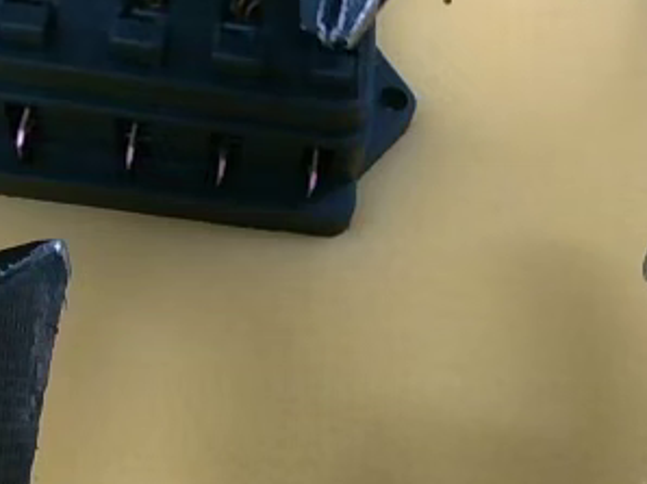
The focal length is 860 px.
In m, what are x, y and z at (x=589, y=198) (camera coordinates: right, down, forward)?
(0.043, -0.007, 0.142)

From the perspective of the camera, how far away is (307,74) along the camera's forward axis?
0.384ft

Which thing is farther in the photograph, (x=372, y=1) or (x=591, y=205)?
(x=591, y=205)

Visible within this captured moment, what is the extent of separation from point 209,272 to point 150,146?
21mm

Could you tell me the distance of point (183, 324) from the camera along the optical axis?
127mm

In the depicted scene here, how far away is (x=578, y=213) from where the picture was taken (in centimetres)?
14.1

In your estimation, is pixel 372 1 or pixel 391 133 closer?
pixel 372 1

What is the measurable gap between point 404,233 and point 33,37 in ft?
0.207

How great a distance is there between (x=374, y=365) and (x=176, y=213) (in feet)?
0.126

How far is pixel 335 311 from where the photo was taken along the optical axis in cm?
13.0

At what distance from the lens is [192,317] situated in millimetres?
127

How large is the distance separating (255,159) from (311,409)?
3.7 centimetres

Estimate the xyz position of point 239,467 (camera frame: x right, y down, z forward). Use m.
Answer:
(-0.012, 0.031, 0.118)

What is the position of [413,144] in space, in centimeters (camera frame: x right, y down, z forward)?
(1.5, -1.7, 14.5)

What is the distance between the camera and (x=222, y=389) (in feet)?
0.401

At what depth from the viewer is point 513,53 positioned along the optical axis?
156mm

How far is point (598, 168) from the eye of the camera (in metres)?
0.146

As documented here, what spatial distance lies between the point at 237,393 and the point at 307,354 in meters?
0.012

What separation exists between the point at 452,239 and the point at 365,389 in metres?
0.029

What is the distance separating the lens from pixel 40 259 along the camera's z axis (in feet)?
0.301
